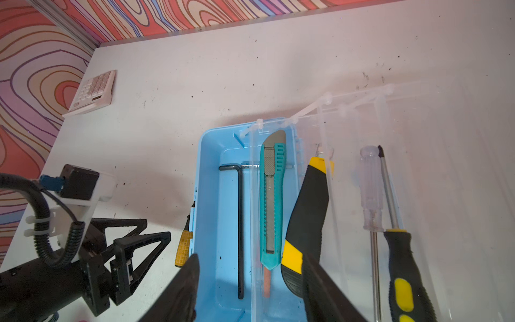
Going left to right through the image, is the black-yellow screwdriver at pixel (404, 265) the first of the black-yellow screwdriver at pixel (404, 265) and the yellow-black knife at pixel (306, 217) you would count?
No
Which direction, left or right, should a viewer glance to move from the yellow-black knife at pixel (306, 217) over to the black-yellow screwdriver at pixel (404, 265) in this picture?
Right
